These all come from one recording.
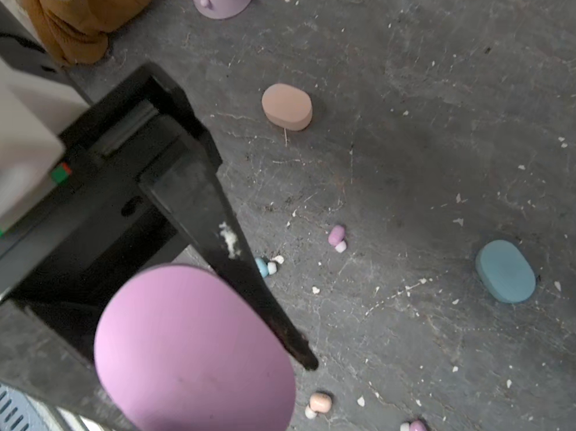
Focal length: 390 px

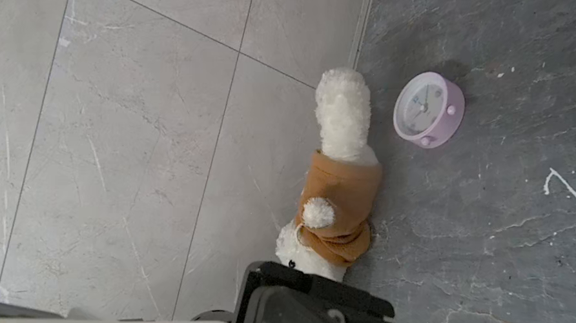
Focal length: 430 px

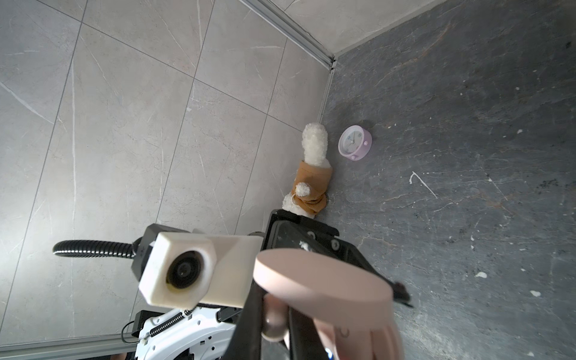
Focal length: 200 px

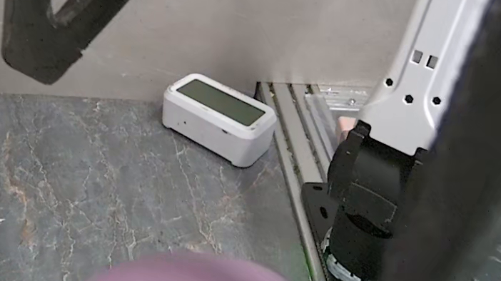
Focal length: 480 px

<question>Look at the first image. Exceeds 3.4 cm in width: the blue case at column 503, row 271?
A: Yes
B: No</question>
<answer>A</answer>
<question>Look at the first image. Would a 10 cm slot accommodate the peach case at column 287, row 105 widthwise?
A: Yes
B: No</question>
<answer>A</answer>
